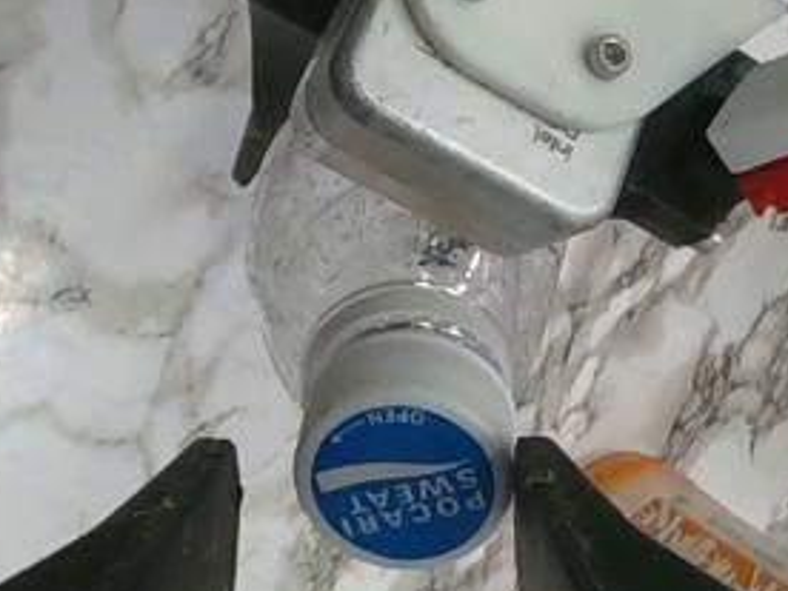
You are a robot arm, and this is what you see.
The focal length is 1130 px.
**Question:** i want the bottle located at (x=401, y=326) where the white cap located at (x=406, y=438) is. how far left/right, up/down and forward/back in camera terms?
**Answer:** Right 0.001 m, down 0.014 m, back 0.010 m.

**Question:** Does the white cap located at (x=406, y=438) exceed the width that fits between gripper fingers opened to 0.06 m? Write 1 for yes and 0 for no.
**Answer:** 0

